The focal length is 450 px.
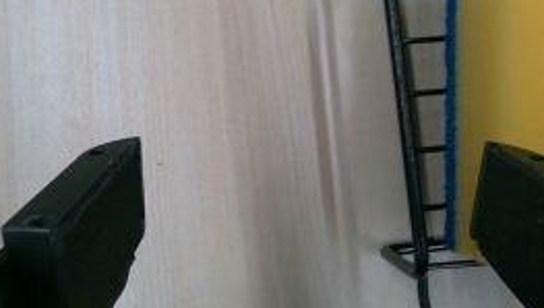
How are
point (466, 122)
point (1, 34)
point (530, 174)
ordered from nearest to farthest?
point (530, 174) → point (466, 122) → point (1, 34)

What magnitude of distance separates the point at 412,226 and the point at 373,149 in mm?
44

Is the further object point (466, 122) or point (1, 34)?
point (1, 34)

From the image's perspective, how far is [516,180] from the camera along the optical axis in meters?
0.083

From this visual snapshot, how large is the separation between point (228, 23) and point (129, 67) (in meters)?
0.042

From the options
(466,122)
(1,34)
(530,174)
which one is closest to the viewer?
(530,174)

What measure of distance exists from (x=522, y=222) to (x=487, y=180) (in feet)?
0.042

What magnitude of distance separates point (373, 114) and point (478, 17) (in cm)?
6.0

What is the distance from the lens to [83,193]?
6.2 cm

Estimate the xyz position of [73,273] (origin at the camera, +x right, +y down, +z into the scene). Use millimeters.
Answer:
(-25, 15, 56)

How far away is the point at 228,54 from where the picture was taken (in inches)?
6.79

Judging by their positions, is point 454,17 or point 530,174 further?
point 454,17

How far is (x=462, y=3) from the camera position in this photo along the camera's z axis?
12.8cm

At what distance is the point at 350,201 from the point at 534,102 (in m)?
0.077

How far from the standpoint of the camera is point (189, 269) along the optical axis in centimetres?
16.8

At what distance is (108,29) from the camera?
17.1cm

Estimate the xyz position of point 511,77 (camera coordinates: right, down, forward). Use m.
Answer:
(0.060, -0.019, 0.112)

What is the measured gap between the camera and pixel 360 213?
0.172 meters

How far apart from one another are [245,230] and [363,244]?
45 mm

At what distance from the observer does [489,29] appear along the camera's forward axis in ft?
0.386

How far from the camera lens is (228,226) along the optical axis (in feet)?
0.557

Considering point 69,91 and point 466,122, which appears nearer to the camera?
point 466,122

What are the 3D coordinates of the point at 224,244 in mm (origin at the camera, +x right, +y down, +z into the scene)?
(-18, 34, 169)
